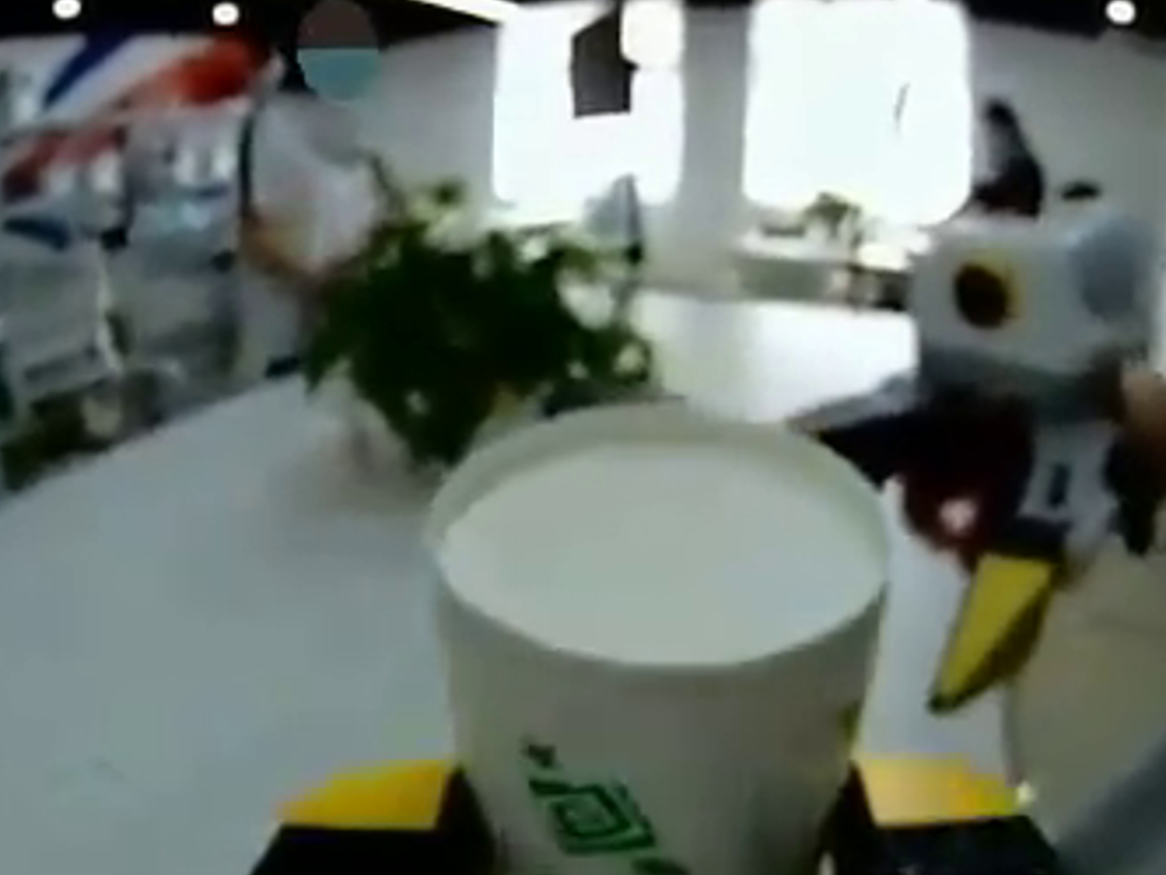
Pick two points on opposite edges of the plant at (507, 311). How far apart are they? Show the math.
Physical size ≈ 30.4 cm
Edges: (403, 450), (566, 235)
Size in pixels = sqrt((566 - 403)^2 + (450 - 235)^2) = 270 px
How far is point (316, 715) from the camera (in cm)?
48.4
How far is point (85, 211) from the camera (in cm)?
380.9
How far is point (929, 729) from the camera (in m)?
0.478
